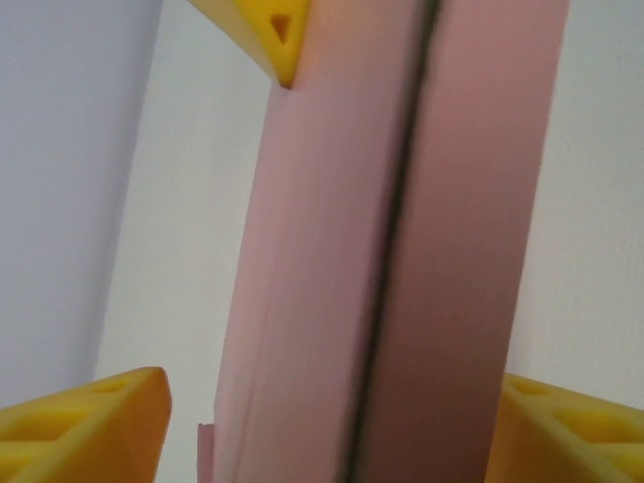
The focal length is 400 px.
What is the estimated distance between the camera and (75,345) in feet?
1.68

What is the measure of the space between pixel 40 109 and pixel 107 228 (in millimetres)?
167

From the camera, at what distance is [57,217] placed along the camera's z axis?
506 millimetres

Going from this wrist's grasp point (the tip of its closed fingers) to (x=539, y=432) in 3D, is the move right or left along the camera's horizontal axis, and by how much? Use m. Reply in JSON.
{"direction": "right", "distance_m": 0.035}

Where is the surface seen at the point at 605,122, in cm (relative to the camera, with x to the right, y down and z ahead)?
(13.1, -5.5, 17.8)

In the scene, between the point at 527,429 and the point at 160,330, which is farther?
the point at 160,330

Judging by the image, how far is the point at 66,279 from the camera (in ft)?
1.69

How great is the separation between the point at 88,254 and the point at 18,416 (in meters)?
0.53

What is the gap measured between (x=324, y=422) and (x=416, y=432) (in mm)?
15

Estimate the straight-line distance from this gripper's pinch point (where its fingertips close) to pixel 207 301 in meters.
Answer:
0.28

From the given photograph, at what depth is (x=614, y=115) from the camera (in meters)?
0.18

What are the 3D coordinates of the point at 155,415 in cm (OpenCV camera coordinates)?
(-3.6, 3.8, 8.6)

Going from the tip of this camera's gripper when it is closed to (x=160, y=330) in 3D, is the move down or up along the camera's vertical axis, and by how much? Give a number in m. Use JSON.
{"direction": "down", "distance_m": 0.055}

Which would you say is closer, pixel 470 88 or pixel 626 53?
pixel 470 88

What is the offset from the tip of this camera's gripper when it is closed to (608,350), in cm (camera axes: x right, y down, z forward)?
(12.0, 1.1, 7.1)

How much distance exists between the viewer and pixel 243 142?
1.188 feet

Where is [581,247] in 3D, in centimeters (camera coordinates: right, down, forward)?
(11.8, 0.2, 17.6)

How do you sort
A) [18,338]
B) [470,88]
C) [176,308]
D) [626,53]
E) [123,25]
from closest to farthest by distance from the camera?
[470,88] < [626,53] < [176,308] < [18,338] < [123,25]

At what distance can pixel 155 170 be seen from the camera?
468 millimetres

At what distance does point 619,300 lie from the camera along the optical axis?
0.539 ft

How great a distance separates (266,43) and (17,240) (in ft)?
1.72

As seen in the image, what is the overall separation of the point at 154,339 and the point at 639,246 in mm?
398

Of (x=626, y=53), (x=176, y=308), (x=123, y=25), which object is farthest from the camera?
(x=123, y=25)

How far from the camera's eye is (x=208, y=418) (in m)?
0.32

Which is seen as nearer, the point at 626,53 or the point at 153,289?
the point at 626,53

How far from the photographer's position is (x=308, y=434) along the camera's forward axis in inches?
2.74

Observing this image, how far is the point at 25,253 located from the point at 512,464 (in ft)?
1.87
